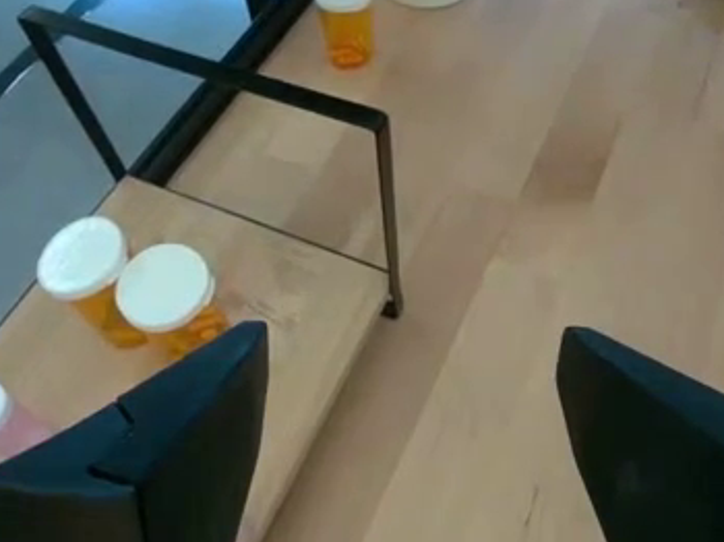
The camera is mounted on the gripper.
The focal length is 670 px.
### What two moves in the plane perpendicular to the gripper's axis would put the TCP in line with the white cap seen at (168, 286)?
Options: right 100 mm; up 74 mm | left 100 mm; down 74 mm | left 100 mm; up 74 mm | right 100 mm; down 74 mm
left 100 mm; down 74 mm

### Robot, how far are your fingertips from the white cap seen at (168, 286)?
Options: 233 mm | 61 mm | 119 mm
233 mm

